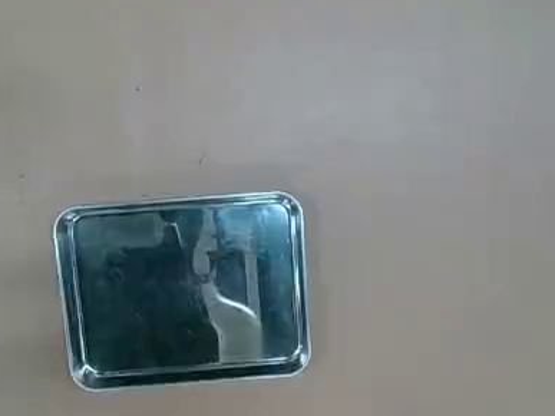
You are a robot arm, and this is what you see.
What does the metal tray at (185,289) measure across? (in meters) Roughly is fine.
0.27 meters.

